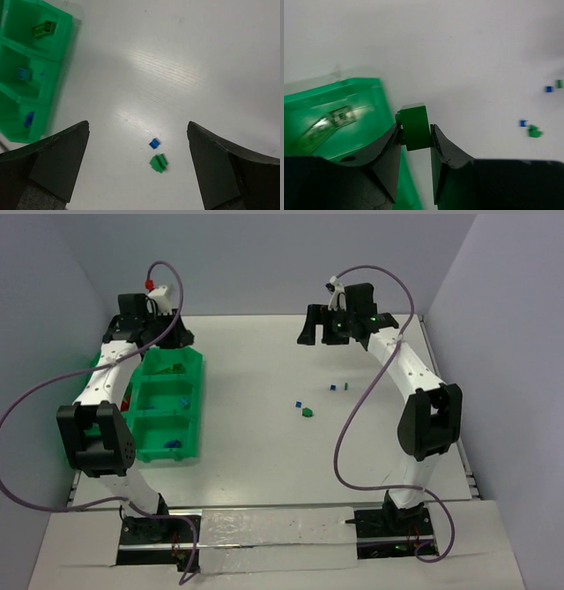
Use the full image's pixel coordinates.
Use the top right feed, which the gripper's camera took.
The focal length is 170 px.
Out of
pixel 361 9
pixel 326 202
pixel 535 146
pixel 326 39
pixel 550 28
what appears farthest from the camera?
pixel 550 28

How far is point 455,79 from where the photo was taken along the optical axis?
14.88 inches

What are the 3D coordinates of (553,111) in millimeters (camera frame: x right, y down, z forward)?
(356, 14, 464)

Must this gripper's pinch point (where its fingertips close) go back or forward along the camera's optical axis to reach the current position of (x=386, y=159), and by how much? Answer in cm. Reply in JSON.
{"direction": "back", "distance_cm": 6.9}

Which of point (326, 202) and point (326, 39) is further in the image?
point (326, 39)

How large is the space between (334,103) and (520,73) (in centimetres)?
43.6

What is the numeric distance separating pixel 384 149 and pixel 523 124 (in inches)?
17.04

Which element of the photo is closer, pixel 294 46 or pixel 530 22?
pixel 294 46

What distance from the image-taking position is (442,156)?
7.7 cm

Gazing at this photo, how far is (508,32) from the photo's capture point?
42.9cm

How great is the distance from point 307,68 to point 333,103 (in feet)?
0.24

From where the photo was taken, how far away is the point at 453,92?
1.231 feet

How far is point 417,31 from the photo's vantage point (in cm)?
35.6

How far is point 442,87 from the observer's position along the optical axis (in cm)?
36.8

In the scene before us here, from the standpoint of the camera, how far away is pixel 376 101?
28.2cm

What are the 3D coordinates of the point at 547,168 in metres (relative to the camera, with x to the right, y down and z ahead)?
(0.024, 0.012, 0.033)

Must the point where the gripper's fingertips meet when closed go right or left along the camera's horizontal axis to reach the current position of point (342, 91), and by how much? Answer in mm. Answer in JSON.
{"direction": "left", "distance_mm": 117}

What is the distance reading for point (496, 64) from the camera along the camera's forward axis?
0.41 m

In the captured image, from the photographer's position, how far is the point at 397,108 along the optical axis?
1.106 ft

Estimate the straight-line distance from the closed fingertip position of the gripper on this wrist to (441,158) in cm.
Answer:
7.6

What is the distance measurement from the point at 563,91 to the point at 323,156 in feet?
2.01

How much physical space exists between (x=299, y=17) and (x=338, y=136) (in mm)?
217

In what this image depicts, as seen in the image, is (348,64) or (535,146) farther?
(535,146)

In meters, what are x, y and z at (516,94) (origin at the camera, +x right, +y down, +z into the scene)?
(0.234, -0.029, 0.428)

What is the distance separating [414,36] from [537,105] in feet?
1.18

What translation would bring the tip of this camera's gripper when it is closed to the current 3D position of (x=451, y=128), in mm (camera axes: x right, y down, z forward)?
(66, 31, 220)

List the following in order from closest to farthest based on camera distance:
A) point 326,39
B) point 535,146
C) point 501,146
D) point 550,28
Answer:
point 326,39 < point 501,146 < point 535,146 < point 550,28
